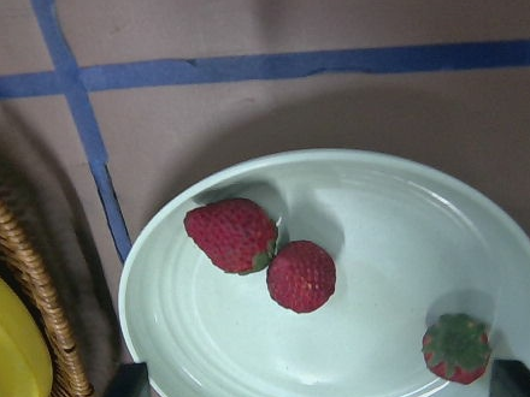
### In gripper-forward terms, how far away is the plate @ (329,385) from the tips? Report lengths in inches. Round it.
5

### The plate, relative to the gripper: left side or right side?
right

